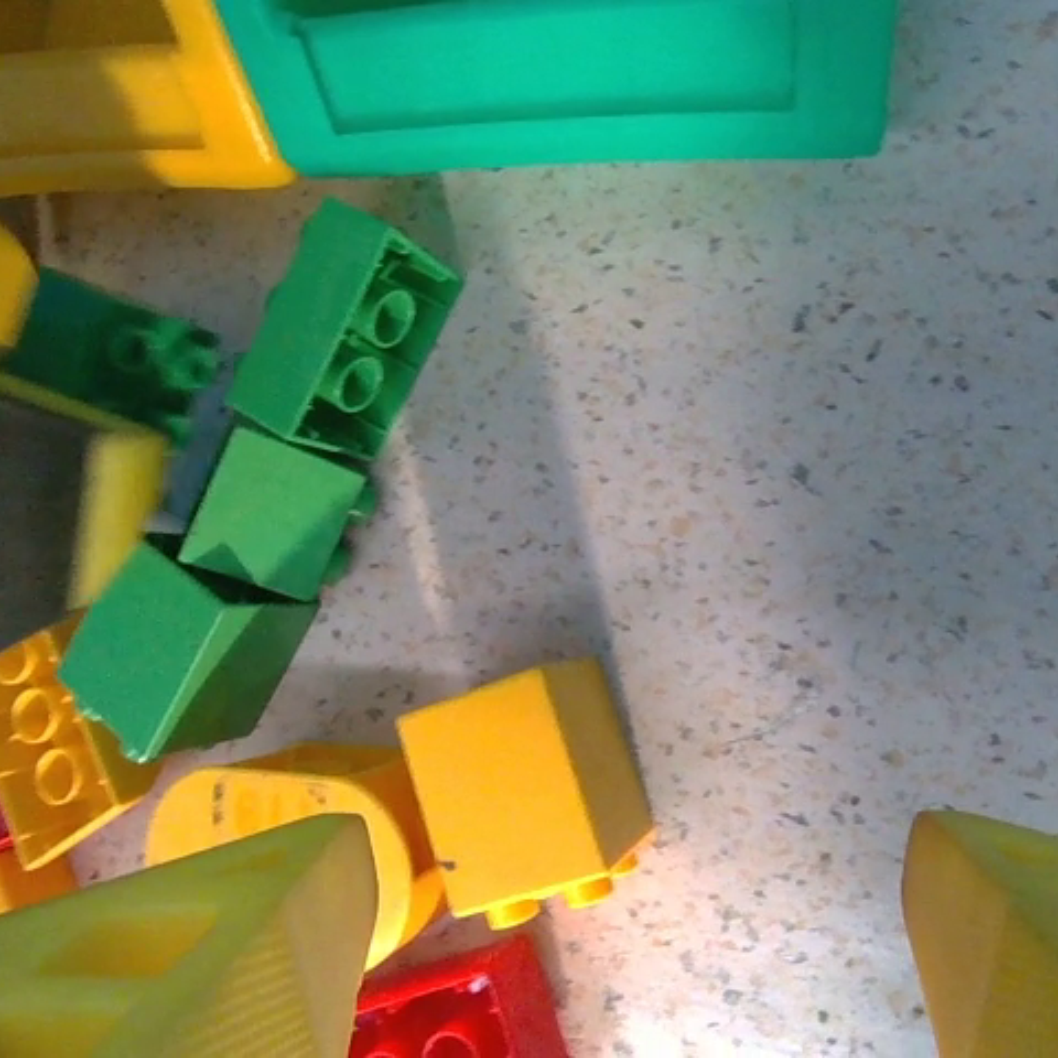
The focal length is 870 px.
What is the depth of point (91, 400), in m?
0.201
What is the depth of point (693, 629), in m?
0.179
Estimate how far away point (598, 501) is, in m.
0.187
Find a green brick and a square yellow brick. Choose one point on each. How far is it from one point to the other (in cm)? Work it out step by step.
Green brick: at (353, 318), depth ≈ 18.2 cm
Square yellow brick: at (536, 810), depth ≈ 15.3 cm
Gap across the image ≈ 10.3 cm
Depth gap = 18.2 - 15.3 = 2.9 cm
Total distance = sqrt(gap across the image^2 + depth gap^2) = sqrt(10.3^2 + 2.9^2) = 10.7 cm
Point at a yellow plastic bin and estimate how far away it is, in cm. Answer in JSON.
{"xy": [40, 93], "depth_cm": 18.6}
